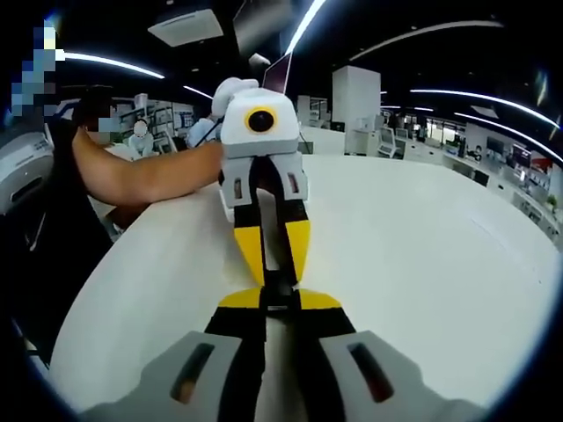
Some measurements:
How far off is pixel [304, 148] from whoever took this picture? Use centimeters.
Approximately 198.2 centimeters.
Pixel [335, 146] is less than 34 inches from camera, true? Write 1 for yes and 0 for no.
0
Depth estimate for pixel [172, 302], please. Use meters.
0.116 meters, roughly.
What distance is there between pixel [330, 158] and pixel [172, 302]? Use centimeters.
roughly 56.5 centimeters
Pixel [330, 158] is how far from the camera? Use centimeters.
Pixel [330, 158] sits about 56.4 centimeters away.
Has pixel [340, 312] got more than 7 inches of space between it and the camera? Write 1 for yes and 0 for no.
0
